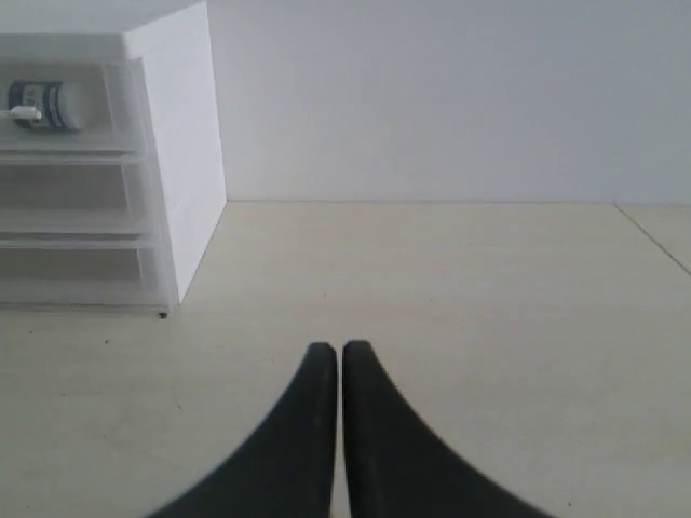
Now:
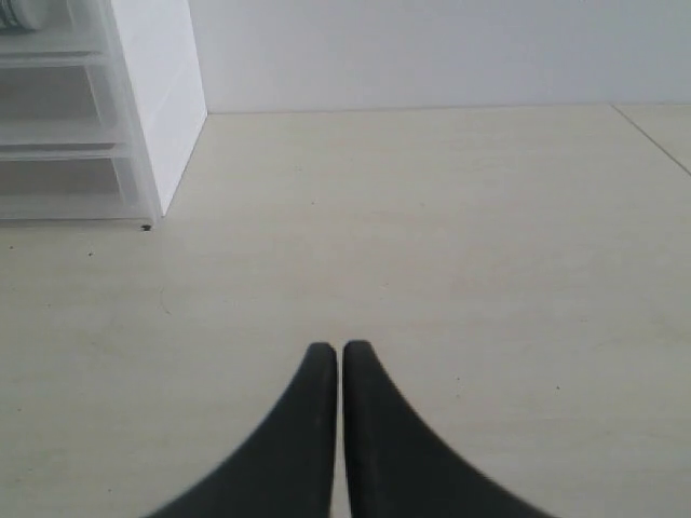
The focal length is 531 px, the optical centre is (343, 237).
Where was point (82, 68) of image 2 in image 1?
[118, 166]
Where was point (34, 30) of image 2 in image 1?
[76, 130]
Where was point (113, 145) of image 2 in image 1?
[139, 235]
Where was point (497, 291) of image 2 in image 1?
[509, 394]
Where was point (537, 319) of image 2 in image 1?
[550, 426]
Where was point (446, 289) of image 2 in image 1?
[458, 390]
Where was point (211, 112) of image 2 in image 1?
[230, 199]
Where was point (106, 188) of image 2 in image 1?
[128, 276]
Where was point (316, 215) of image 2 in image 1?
[329, 306]
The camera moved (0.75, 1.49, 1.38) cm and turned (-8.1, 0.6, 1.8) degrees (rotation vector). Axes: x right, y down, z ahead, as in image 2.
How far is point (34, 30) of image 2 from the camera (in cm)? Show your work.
In image 1: (76, 130)
Lens distortion: small
Without the rotation = (76, 130) rotated by (8.1, -0.6, -1.8) degrees = (54, 57)
Parallax in y = 57 − 30 = 27 px
Pixels from centre = 57 − 237 = -180 px
Depth = (focal length × move down − pixels from centre × move ahead) / parallax = (531 × 1.49 − (-180) × 1.38) / 27 = (791.19 − (-248.4)) / 27 = 1039.59 / 27 = 38.5 cm
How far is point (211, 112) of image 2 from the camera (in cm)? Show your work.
In image 1: (230, 199)
Lens distortion: small
Without the rotation = (230, 199) rotated by (8.1, -0.6, -1.8) degrees = (219, 126)
Parallax in y = 126 − 112 = 14 px
Pixels from centre = 126 − 237 = -111 px
Depth = (focal length × move down − pixels from centre × move ahead) / parallax = (531 × 1.49 − (-111) × 1.38) / 14 = (791.19 − (-153.18)) / 14 = 944.37 / 14 = 67.5 cm
